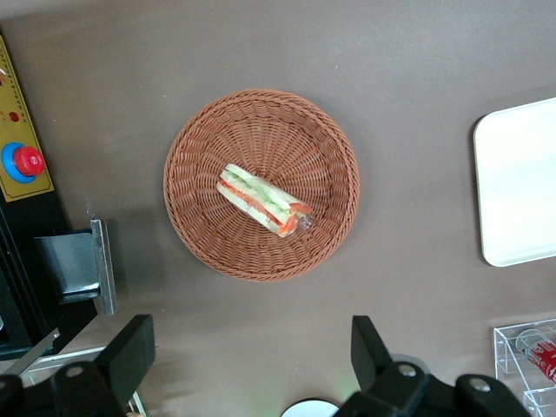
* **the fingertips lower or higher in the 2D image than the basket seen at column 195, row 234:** lower
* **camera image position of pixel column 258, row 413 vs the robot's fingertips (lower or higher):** lower
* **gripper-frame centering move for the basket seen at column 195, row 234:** left by 0.122 metres and down by 0.043 metres
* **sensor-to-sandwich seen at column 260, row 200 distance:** 0.462 metres
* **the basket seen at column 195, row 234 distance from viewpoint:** 0.537 metres
